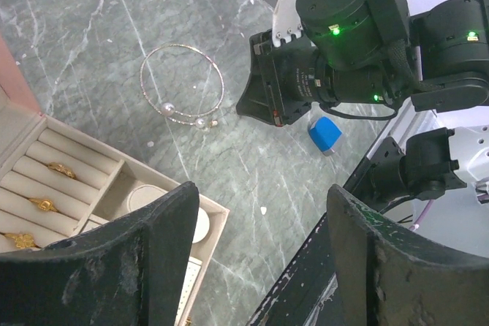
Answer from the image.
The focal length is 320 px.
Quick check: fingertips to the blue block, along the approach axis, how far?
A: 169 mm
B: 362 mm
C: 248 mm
C
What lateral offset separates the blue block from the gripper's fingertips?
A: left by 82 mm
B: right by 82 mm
B
